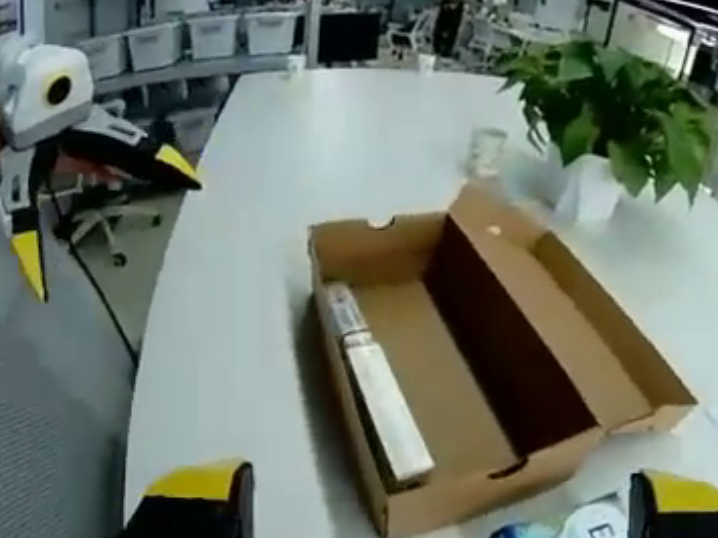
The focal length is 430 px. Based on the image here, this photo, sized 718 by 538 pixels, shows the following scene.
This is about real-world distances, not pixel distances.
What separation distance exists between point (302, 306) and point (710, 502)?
427 mm

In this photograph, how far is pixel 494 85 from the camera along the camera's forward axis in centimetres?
150.9

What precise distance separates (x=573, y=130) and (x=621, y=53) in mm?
148

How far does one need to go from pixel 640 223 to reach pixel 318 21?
1.85m

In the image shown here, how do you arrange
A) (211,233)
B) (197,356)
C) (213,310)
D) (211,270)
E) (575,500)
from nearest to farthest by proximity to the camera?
(575,500), (197,356), (213,310), (211,270), (211,233)

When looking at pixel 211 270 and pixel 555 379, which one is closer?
pixel 555 379

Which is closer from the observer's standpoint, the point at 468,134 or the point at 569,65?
the point at 569,65

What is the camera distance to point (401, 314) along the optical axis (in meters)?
0.46

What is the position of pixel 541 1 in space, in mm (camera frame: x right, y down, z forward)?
(2671, -4331, 5376)

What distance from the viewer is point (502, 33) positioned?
526.4 cm

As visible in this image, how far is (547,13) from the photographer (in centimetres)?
542.8

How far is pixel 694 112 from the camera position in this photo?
44.8 centimetres

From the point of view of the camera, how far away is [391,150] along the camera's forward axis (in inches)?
33.31

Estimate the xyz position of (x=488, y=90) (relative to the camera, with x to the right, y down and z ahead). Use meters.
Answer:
(0.453, -0.665, 1.422)

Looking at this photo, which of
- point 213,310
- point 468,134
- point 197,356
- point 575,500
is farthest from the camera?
point 468,134

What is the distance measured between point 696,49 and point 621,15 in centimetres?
129.9

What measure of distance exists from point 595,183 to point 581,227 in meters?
0.08

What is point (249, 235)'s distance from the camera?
579 millimetres

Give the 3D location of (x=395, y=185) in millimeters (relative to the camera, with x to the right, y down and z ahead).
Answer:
(60, -143, 717)

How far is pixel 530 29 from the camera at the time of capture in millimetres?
5257

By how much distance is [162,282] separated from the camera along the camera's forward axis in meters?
0.49

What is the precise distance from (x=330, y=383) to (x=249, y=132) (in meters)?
0.71
